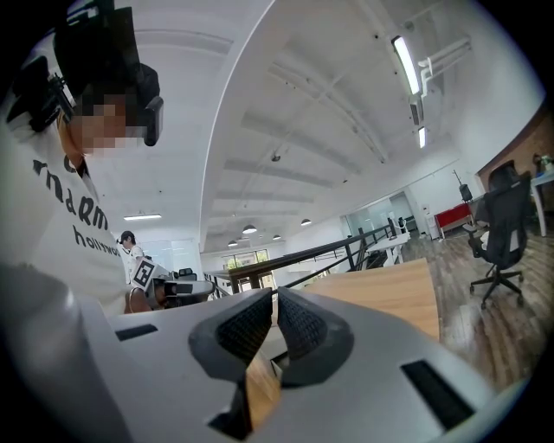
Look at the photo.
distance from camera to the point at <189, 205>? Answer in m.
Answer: 4.685 m from the camera.
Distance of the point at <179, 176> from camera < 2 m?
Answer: Nope.
